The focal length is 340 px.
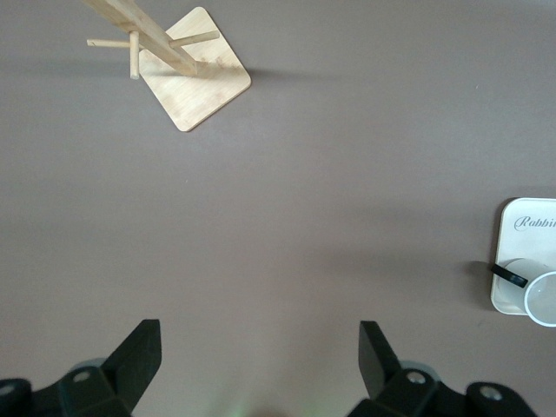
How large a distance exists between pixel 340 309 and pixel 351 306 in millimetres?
21

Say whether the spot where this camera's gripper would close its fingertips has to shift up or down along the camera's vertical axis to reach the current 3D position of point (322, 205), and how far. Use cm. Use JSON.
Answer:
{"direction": "up", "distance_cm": 7.5}

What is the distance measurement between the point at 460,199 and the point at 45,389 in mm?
652

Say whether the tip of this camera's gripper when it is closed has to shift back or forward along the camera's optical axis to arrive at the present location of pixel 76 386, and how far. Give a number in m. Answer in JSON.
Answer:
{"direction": "back", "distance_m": 0.064}

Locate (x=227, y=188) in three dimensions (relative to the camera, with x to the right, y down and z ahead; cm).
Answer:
(-10.1, -4.5, 63.6)

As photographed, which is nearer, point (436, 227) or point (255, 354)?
point (436, 227)

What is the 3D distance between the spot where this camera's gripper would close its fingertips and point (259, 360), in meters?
0.574

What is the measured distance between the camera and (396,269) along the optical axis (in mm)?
639

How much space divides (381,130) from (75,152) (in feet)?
1.902

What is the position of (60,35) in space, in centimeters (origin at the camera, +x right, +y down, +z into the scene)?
(-40.4, -32.5, 61.2)

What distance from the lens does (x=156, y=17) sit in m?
0.597

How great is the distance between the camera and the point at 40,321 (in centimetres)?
70.1

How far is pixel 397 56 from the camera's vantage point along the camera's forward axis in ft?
1.915

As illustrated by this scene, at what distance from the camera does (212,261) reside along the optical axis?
659mm

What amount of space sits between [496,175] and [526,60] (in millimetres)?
200

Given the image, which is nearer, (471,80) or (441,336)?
(471,80)

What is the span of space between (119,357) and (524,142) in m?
0.703

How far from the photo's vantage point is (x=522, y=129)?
0.589 metres

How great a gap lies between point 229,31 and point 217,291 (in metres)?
0.484

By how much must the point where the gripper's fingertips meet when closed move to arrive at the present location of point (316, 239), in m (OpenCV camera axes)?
(0.078, -0.011, 0.475)

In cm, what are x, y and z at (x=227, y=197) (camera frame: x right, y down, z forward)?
(-10.1, -2.8, 63.8)

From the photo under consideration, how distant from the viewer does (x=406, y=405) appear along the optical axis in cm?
9.1

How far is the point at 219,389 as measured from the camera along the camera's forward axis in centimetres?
70.0

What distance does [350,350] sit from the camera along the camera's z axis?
669 millimetres

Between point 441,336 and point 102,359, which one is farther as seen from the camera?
point 102,359
